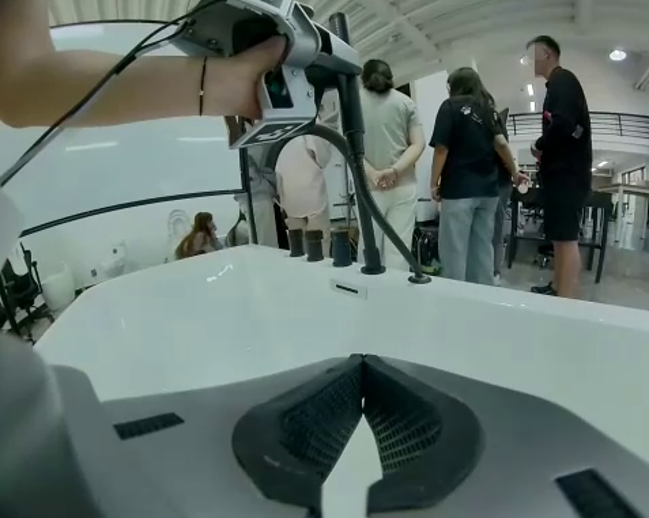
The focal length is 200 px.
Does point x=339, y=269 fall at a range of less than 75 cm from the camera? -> yes
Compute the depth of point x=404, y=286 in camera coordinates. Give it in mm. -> ~323 mm
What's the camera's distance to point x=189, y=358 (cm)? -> ~70.1 cm
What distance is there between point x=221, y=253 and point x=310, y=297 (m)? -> ~0.559 m
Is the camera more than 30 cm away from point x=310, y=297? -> yes
